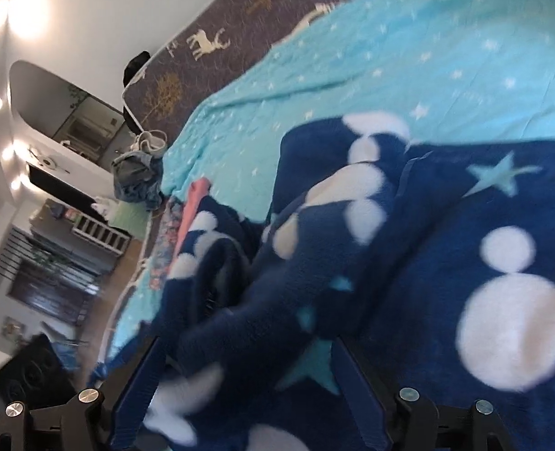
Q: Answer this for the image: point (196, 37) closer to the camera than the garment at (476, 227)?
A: no
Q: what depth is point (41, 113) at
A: 230.5 centimetres
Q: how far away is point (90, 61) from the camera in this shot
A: 131.6 centimetres
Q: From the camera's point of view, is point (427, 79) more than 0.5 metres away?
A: no
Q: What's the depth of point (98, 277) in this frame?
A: 421.6 centimetres
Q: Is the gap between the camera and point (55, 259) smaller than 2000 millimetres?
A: no
